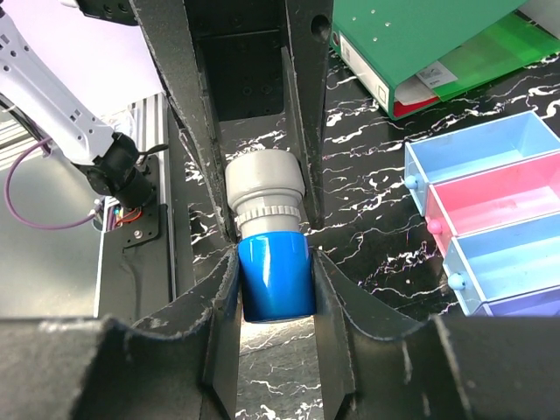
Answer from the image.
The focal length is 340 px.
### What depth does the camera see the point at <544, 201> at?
about 17.4 inches

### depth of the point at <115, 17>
about 9.4 inches

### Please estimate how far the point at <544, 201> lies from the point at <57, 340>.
about 21.5 inches

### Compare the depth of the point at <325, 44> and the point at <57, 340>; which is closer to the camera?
the point at <57, 340>

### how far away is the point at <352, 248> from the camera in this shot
about 19.0 inches

